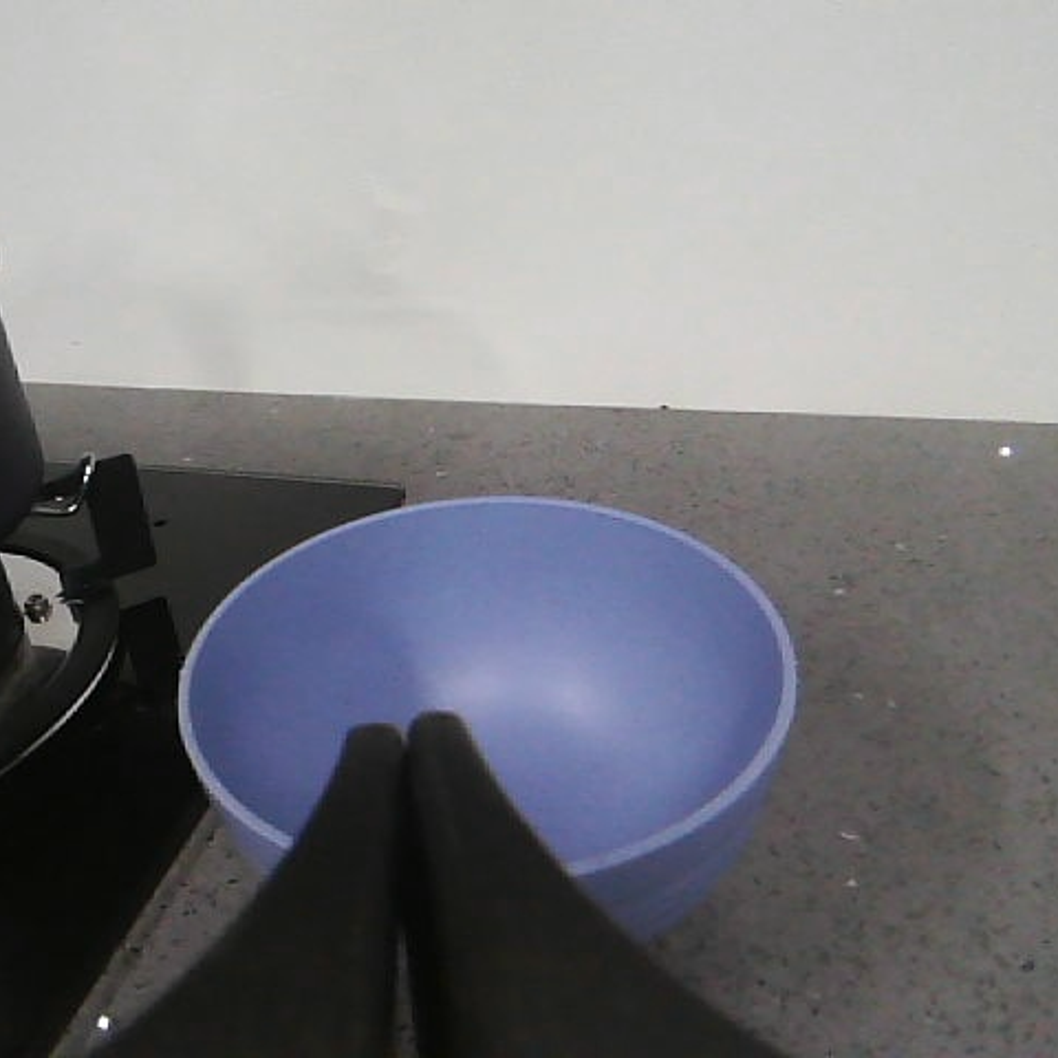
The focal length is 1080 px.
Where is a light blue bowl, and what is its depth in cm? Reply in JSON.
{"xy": [613, 662], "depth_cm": 31.3}
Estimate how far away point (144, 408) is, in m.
0.60
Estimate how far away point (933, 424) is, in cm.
49.4
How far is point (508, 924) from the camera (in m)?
0.07
